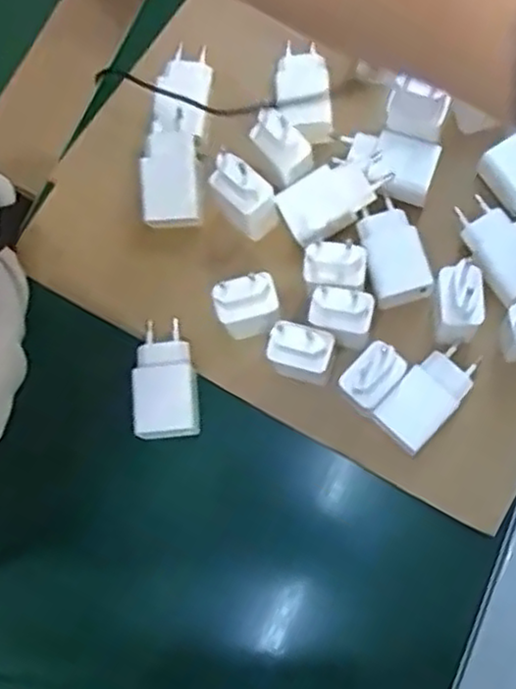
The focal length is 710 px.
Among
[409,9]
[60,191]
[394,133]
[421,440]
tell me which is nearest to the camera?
[409,9]

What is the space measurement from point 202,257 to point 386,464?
0.197 metres

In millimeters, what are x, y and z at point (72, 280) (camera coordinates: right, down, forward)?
(-129, -45, 528)

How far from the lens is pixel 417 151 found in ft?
1.597

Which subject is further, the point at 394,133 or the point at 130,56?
the point at 130,56

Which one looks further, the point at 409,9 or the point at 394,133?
the point at 394,133

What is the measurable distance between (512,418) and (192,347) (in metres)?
0.225

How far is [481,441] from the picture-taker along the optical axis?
1.518 feet

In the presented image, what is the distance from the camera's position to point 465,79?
0.808 feet

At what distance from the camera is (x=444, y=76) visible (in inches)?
10.01

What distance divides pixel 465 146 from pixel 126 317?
27.6 cm

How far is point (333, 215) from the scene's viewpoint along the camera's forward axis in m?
0.484

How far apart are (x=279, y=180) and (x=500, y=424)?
0.226m

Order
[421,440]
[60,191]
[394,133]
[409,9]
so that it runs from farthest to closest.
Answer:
[60,191]
[394,133]
[421,440]
[409,9]

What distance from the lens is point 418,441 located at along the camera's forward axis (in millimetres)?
439

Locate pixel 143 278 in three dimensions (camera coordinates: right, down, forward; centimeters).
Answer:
(-7.9, -4.6, 52.3)

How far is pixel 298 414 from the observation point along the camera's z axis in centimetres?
48.3

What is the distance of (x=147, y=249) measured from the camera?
1.742 ft

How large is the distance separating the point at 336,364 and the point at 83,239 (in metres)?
0.209

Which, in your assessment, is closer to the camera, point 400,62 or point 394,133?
point 400,62

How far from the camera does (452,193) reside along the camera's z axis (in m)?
0.520

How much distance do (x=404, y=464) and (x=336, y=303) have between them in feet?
0.401

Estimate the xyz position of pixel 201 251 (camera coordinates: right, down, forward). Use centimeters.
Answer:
(-3.8, -6.6, 52.1)
